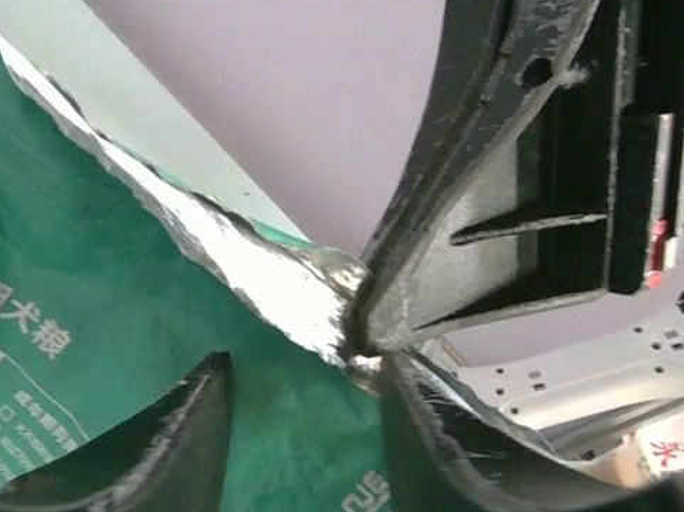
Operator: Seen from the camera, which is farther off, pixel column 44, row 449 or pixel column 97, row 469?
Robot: Pixel column 44, row 449, I'd say.
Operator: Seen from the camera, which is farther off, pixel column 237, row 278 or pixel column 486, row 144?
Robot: Pixel column 486, row 144, I'd say.
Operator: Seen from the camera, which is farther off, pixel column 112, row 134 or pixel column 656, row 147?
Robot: Pixel column 112, row 134, I'd say.
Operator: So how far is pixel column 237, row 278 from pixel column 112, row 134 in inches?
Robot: About 23 in apart.
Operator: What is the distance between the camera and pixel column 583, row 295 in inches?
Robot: Roughly 7 in.
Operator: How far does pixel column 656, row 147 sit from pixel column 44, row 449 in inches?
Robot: 7 in
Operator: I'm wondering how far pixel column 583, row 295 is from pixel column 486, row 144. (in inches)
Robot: Around 2 in, point to point.
